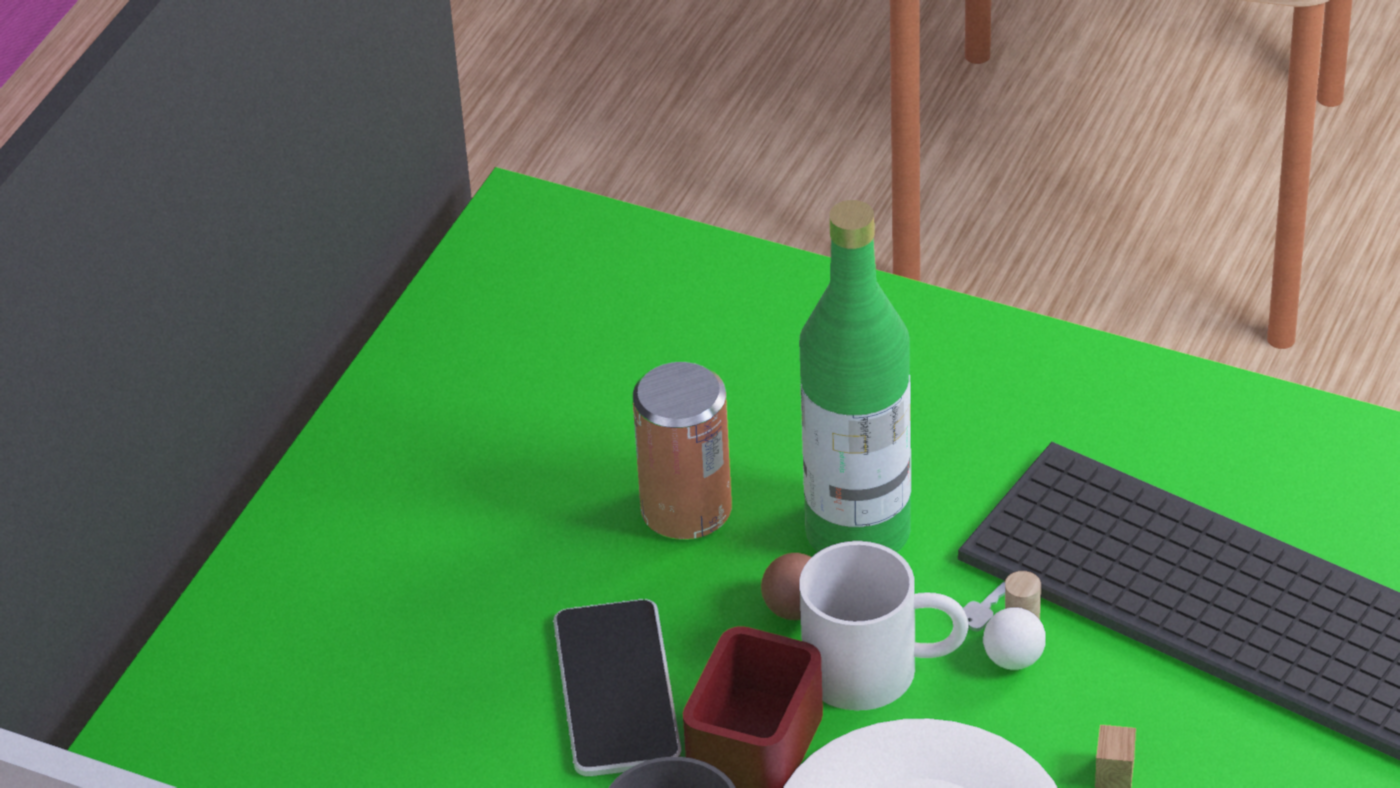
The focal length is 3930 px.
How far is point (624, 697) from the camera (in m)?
2.720
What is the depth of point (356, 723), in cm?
272.4
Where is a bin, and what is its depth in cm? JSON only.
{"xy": [755, 707], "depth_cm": 271.5}
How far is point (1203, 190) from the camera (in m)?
4.078
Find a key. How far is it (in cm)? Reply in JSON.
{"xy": [982, 610], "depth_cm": 277.0}
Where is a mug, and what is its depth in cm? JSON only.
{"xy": [868, 623], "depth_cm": 265.4}
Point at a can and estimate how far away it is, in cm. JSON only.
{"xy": [682, 450], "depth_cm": 276.8}
